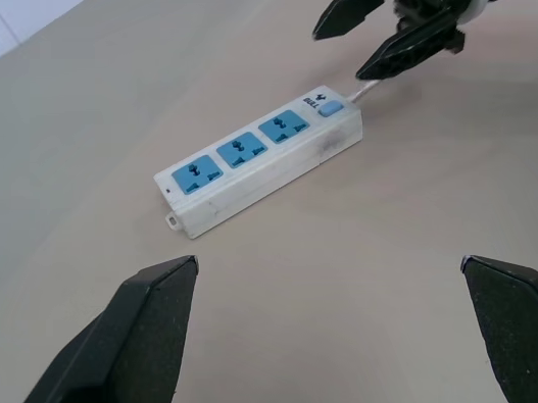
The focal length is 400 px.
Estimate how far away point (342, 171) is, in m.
0.335
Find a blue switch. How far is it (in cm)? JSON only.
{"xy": [333, 106], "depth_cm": 33.9}
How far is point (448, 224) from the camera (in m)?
0.284
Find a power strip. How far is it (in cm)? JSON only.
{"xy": [212, 185], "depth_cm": 30.5}
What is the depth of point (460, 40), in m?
0.301
